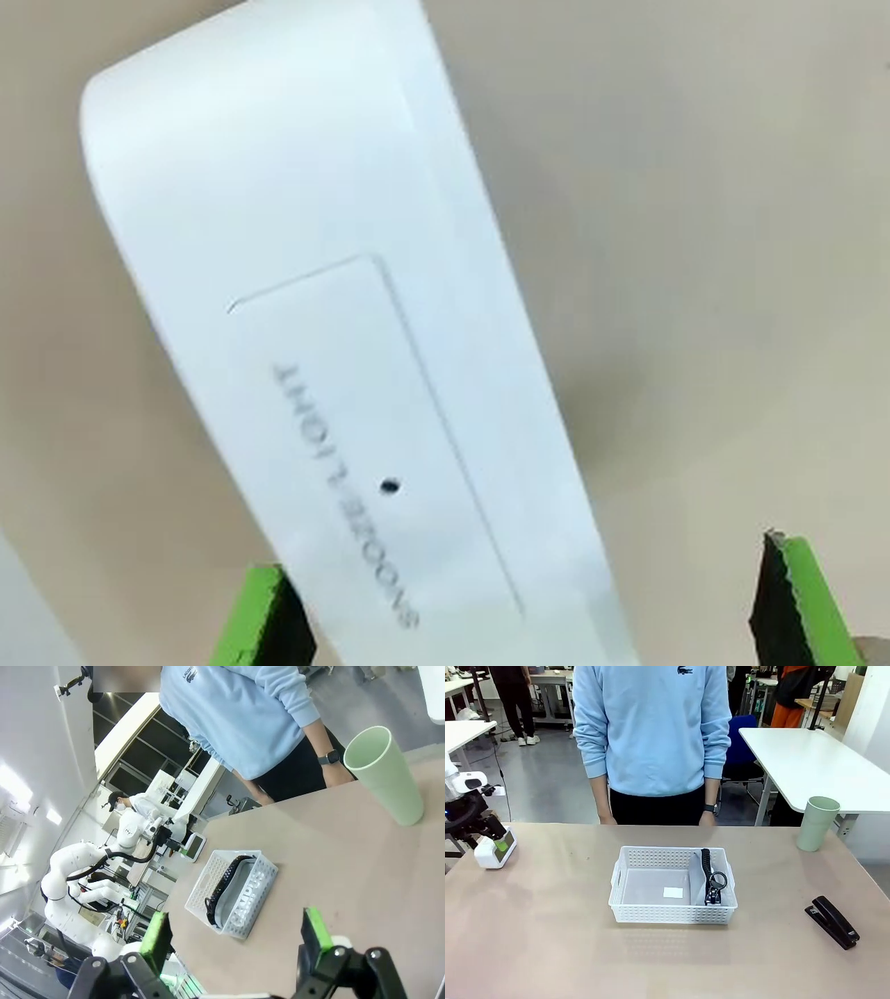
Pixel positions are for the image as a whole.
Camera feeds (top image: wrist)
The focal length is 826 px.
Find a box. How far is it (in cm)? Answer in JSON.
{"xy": [317, 272], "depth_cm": 10.4}
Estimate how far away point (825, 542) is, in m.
0.229
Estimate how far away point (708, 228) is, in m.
0.189
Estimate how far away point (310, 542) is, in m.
0.118
